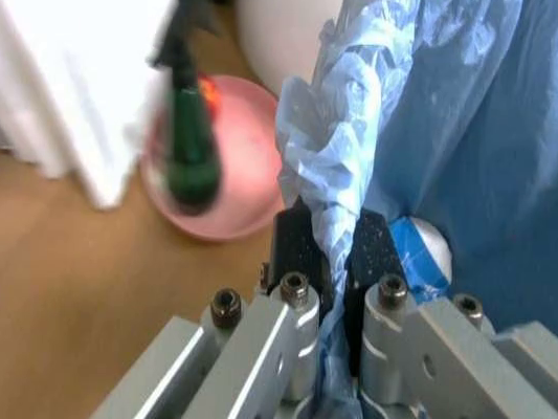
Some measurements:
Are the camera and the spot at pixel 409,4 separated by more than 62 millimetres?
Options: No | Yes
=> Yes
What's the distance from my viewpoint to the spot at pixel 297,135?
Options: 204 millimetres | 337 millimetres | 124 millimetres
=> 124 millimetres
Verify: the spot at pixel 97,396 has smaller depth from the camera than the spot at pixel 467,107.
Options: No | Yes
=> No
If I'm looking through this camera, how far away is the spot at pixel 97,31?
Options: 358 millimetres | 254 millimetres
=> 358 millimetres
depth from camera for the spot at pixel 192,163
Options: 626 millimetres | 410 millimetres
=> 410 millimetres
